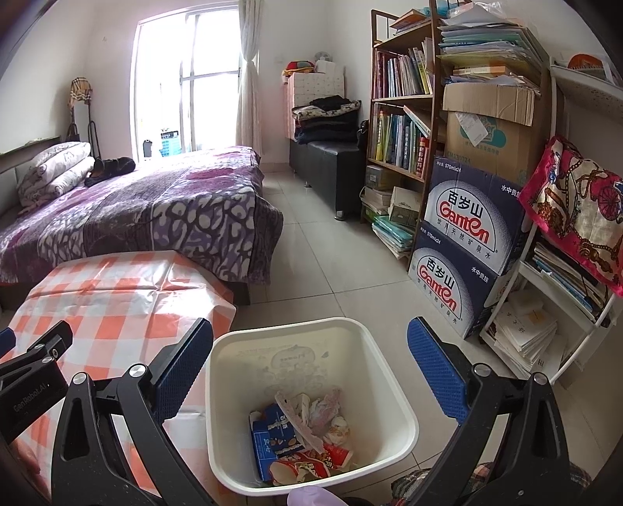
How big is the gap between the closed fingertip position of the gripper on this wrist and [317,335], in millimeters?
230

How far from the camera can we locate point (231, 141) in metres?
2.277

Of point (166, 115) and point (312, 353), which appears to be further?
point (166, 115)

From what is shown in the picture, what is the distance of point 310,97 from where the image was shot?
1723 millimetres

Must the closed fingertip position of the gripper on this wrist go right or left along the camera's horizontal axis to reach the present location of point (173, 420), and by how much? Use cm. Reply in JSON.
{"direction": "left", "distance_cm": 15.5}

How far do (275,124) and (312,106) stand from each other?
762 mm

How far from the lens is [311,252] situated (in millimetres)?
1024

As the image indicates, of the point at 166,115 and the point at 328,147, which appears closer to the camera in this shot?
the point at 328,147

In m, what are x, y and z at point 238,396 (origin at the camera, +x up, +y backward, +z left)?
(-0.247, -0.350, 0.126)

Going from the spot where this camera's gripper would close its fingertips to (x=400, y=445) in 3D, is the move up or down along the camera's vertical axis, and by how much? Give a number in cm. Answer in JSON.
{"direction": "down", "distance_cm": 18.0}

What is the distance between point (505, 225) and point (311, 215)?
1056 millimetres

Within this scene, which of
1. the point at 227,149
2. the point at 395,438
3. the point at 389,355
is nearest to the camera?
the point at 395,438

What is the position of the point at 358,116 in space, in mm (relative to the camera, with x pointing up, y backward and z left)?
(1083, -1651, -371)

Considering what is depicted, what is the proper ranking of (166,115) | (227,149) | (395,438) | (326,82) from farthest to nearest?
(166,115), (326,82), (227,149), (395,438)

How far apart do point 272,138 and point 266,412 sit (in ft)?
8.059

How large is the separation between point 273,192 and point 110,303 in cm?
154.8

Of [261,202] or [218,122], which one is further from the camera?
[218,122]

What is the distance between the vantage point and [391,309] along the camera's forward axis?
2.405ft

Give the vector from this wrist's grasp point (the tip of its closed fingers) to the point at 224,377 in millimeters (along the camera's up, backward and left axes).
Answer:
(-143, -170, 128)

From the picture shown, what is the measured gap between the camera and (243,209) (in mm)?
575

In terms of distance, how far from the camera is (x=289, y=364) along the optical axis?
1.181 feet

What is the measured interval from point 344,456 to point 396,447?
0.629ft

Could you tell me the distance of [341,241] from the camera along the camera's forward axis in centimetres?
111.4

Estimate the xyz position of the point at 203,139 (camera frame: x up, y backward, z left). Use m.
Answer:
(1.248, -2.220, 1.183)

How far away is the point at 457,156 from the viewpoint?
596mm

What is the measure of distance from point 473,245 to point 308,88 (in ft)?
6.029

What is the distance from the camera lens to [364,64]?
137.2 cm
